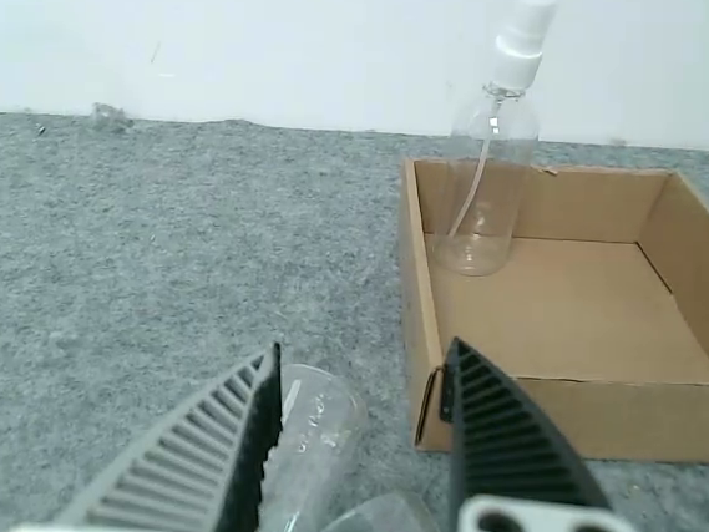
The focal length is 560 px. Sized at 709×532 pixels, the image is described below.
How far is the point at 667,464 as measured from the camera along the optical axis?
240 millimetres

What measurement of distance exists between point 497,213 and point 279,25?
0.767 ft

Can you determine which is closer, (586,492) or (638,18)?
(586,492)

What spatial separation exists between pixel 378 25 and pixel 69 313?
292mm

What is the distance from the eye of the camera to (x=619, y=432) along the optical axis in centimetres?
22.6

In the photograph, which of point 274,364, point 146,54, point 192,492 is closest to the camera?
point 192,492

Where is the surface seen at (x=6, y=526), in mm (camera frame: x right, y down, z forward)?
(-130, 97, 208)

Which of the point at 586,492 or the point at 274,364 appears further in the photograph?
the point at 274,364

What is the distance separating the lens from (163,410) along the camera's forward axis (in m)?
0.249

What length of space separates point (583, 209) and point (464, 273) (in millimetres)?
85

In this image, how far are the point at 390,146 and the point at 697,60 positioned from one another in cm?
23.9

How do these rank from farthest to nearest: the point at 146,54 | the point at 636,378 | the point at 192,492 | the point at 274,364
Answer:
the point at 146,54 > the point at 636,378 > the point at 274,364 > the point at 192,492

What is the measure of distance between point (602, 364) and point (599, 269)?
78 mm

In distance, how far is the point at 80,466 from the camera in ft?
0.747

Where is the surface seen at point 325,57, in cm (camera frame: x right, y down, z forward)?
(-2.2, -16.1, 43.5)

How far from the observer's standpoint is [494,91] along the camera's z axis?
26.9cm

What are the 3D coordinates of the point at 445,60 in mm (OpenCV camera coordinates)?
(70, -158, 435)

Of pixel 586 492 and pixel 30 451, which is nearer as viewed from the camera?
pixel 586 492

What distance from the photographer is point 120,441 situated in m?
0.237

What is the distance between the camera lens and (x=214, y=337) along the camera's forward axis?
28.4cm

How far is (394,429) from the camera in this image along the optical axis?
248 mm

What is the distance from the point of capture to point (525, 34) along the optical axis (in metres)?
0.245

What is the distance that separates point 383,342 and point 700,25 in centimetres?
34.6
